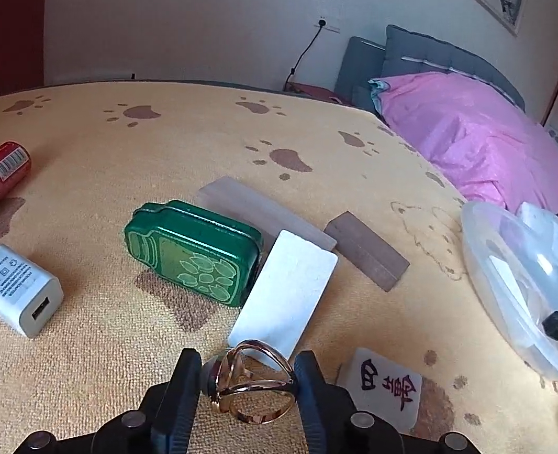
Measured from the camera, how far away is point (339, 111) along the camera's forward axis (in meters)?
0.506

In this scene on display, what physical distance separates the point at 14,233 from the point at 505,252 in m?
0.469

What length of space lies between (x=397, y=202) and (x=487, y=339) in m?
0.158

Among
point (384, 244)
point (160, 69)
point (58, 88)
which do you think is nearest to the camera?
point (384, 244)

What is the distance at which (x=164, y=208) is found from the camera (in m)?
0.142

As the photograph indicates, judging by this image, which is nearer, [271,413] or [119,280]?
[271,413]

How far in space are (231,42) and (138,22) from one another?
0.466 metres

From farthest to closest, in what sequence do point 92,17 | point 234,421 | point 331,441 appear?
point 92,17, point 234,421, point 331,441

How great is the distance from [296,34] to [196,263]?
5.677ft

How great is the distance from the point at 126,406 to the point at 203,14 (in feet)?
5.374

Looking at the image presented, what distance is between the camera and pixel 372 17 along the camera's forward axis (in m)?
1.544

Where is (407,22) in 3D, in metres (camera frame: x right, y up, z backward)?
(0.824, 1.302, -1.612)

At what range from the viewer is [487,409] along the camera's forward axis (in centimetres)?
14.9

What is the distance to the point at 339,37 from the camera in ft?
5.195

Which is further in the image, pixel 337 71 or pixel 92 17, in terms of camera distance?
pixel 337 71

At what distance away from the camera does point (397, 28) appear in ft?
4.699

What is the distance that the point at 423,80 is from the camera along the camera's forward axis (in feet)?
4.982

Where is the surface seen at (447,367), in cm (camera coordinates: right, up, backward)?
(10.8, -8.2, -16.7)

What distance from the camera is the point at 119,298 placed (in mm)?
142

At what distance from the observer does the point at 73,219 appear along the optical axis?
172mm

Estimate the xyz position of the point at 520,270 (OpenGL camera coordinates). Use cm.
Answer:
(29.1, -3.8, -30.4)

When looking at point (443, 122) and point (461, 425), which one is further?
point (443, 122)

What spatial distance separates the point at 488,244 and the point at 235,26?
5.026 feet
